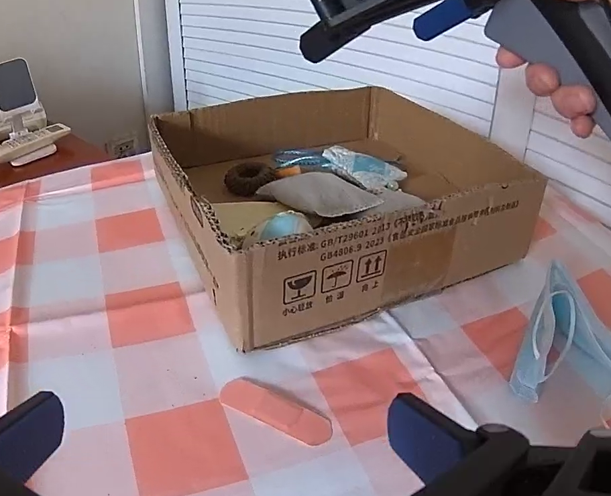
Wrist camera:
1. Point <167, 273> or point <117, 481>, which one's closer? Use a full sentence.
Between point <167, 273> and point <117, 481>, the nearer to the camera turns out to be point <117, 481>.
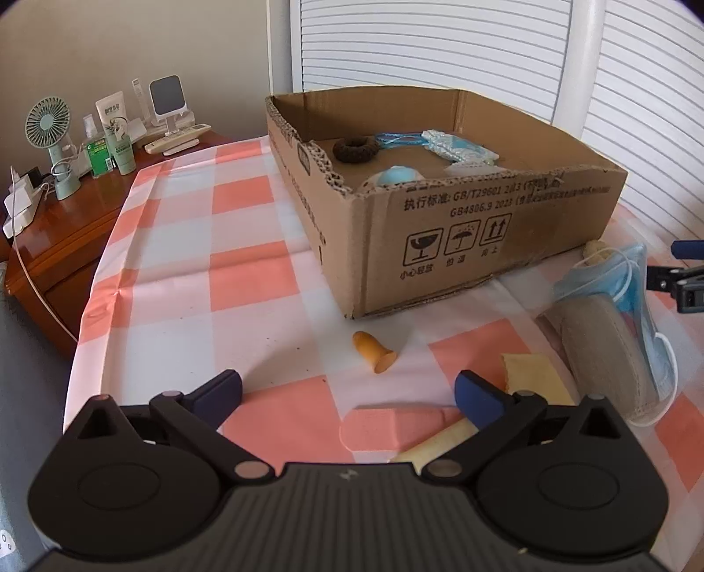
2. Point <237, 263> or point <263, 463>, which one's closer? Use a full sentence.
Between point <237, 263> and point <263, 463>, the nearer to the camera turns out to be point <263, 463>.
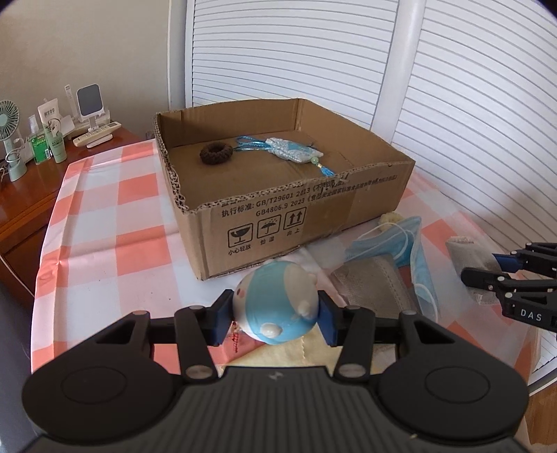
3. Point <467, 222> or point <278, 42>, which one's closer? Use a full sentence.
Between point <467, 222> and point <278, 42>, the nearer to the camera turns out to be point <467, 222>.
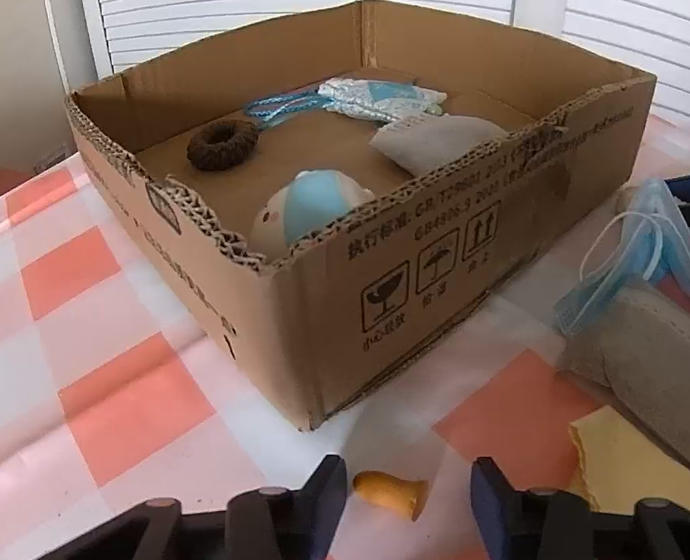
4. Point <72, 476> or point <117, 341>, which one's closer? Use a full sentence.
Between point <72, 476> and point <117, 341>, the nearer to the camera turns out to be point <72, 476>.
